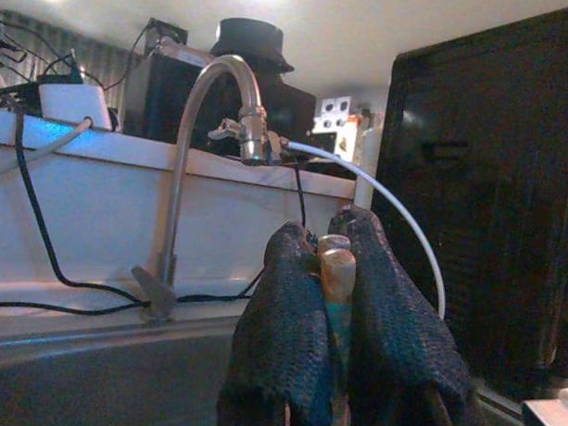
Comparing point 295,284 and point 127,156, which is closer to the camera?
point 295,284

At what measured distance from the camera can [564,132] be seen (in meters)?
0.393

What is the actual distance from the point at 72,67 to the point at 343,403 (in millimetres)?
484

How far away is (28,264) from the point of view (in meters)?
0.445

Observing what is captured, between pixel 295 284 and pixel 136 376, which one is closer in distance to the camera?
pixel 295 284

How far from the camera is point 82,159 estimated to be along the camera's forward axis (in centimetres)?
46.0

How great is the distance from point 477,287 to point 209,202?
0.380 metres

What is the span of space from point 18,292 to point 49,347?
0.095m

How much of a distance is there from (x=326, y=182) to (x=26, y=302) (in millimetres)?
464

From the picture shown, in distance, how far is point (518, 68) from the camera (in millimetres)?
432

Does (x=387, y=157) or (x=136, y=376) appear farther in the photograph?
(x=387, y=157)

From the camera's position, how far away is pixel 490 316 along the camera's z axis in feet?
1.469

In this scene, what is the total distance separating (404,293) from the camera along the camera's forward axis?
2.58 inches

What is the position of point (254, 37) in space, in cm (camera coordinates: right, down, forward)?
(-5.5, -32.6, 69.8)

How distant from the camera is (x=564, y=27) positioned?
1.304 feet

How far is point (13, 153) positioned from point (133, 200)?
13.8 centimetres

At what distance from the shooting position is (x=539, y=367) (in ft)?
1.338

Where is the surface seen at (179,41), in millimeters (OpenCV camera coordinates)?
(-194, -317, 695)

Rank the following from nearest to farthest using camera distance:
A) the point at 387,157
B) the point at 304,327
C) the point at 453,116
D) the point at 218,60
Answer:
the point at 304,327 < the point at 218,60 < the point at 453,116 < the point at 387,157

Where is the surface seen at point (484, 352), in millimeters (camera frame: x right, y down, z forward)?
(244, 170, 451)

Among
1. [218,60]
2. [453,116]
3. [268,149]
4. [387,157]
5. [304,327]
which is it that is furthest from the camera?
[387,157]

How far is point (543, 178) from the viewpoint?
0.408 m

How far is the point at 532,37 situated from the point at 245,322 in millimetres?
510
